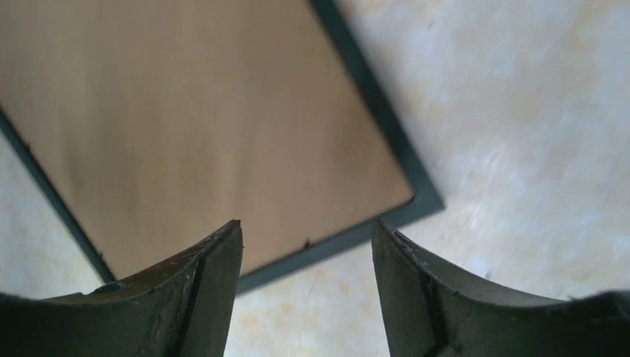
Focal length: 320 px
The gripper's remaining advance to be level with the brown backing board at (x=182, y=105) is 5.4 in.
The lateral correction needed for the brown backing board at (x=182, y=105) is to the left.
